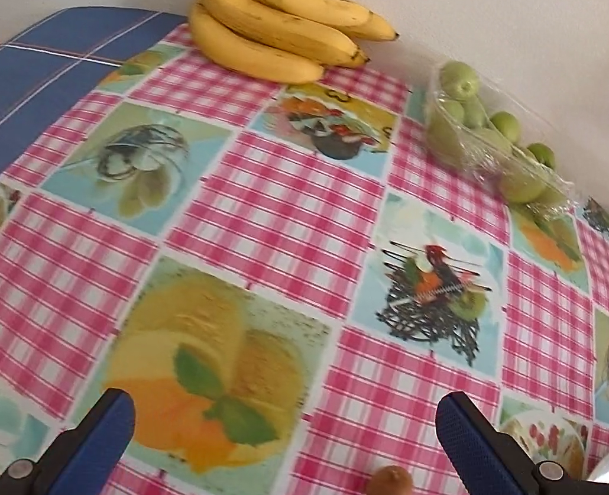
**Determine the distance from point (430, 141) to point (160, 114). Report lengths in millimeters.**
Approximately 240 millimetres.

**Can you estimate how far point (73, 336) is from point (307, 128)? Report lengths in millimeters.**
Approximately 241 millimetres.

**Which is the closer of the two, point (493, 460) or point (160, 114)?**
Point (493, 460).

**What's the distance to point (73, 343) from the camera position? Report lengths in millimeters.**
Approximately 171 millimetres.

